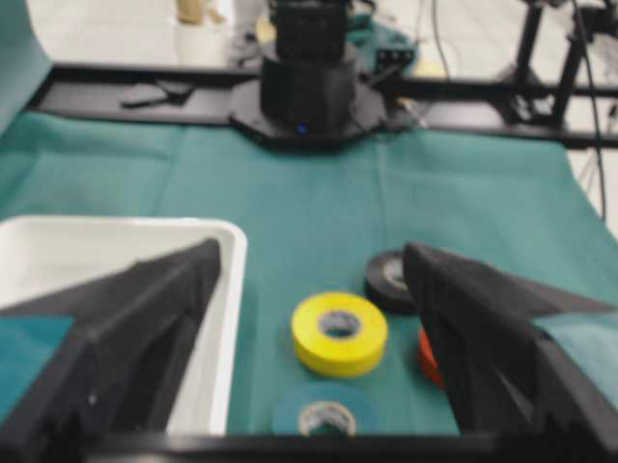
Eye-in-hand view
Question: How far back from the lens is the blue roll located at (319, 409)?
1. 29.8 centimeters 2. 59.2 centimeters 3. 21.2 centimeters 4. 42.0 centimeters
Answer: 4

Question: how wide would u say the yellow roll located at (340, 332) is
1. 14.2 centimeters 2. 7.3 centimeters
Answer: 2

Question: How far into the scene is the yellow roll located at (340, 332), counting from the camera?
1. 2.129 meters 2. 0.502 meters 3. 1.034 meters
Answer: 2

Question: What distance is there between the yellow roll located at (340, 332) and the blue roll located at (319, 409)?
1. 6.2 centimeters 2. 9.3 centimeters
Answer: 2

